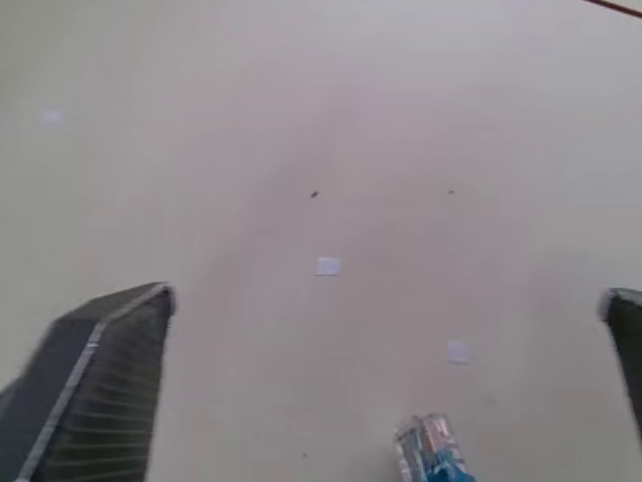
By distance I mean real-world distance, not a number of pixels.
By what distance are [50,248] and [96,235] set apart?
0.013 meters

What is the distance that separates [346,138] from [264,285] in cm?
4.9

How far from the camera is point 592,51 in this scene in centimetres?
19.3

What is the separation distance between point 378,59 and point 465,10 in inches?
1.25

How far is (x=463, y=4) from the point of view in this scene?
20.5 centimetres

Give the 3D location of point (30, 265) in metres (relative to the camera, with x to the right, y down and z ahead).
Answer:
(-0.077, 0.006, 0.170)

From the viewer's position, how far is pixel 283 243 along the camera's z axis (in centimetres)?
16.8

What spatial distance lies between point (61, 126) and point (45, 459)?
0.505 ft

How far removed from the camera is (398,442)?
0.143 m

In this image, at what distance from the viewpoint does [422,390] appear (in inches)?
5.82

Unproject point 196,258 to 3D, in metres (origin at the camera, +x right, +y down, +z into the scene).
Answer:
(-0.032, 0.005, 0.166)

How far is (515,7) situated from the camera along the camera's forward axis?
0.203 meters

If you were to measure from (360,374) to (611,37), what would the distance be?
0.123m

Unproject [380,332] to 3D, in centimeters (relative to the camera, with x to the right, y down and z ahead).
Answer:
(1.4, 2.1, 15.5)

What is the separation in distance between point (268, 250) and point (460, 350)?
53mm

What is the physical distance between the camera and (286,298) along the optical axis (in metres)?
0.160

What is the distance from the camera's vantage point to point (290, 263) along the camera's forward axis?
6.49 inches

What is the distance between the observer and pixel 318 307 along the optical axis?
0.159m
